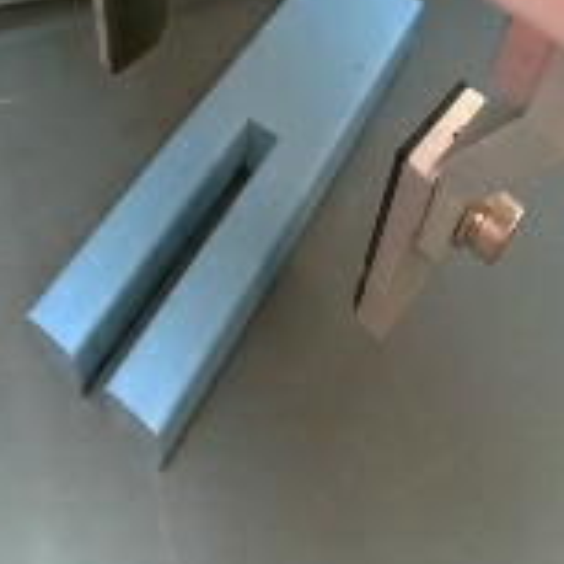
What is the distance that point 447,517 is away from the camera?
140 millimetres

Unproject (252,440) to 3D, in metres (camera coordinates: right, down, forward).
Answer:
(-0.007, 0.029, 0.141)

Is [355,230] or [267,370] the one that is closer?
[267,370]

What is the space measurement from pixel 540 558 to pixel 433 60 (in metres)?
0.13

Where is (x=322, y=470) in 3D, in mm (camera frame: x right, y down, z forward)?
(9, 34, 141)

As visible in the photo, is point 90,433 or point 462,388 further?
point 462,388

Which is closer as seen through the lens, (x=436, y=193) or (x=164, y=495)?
(x=436, y=193)

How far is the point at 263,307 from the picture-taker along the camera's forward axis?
0.16 m

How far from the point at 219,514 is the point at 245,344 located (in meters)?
0.04

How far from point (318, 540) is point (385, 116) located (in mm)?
112

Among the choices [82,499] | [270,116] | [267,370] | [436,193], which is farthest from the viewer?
[270,116]

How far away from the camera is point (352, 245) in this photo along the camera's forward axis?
173 mm

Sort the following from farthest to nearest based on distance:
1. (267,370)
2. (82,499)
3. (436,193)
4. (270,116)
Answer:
1. (270,116)
2. (267,370)
3. (82,499)
4. (436,193)

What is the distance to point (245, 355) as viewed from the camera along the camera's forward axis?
0.496ft

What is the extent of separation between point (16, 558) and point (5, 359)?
39 millimetres

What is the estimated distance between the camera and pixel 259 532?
0.13 meters

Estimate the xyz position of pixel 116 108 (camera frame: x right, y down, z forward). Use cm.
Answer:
(-5.5, -4.3, 18.5)

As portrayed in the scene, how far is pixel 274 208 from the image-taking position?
0.510 feet

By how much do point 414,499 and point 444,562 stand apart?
0.038 feet

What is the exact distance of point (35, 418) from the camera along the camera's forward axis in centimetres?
13.5

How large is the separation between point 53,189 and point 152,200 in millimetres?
38

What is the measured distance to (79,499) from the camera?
0.13 meters

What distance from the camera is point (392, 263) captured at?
0.391 feet
